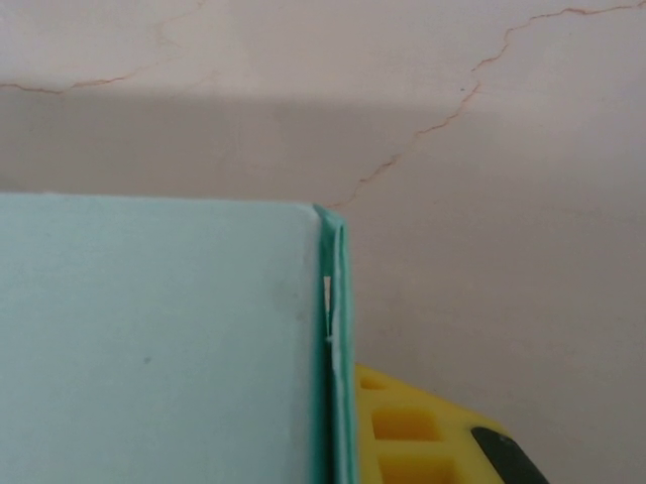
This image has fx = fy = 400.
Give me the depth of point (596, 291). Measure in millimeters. 129 mm.
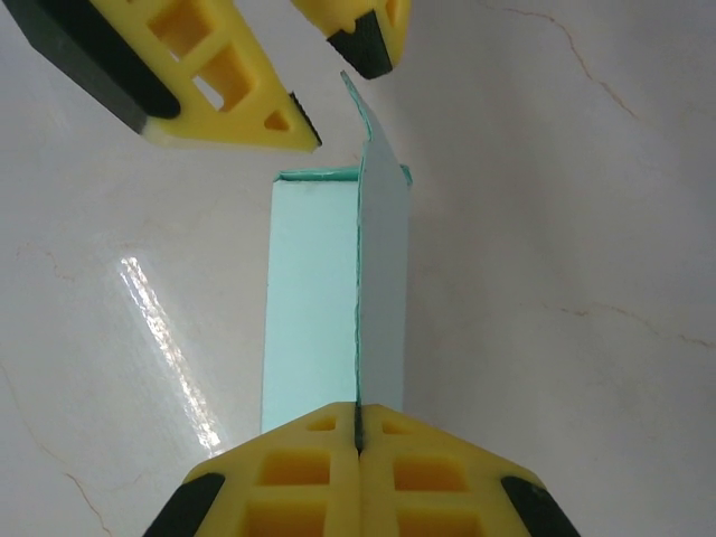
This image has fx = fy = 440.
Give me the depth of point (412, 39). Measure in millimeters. 237 mm.
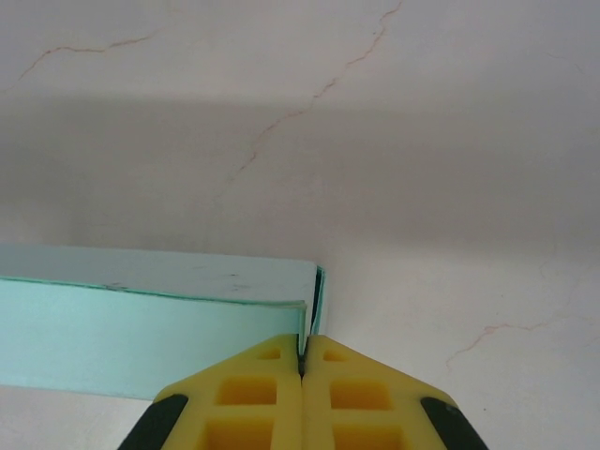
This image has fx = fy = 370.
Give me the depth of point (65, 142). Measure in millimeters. 232 mm.
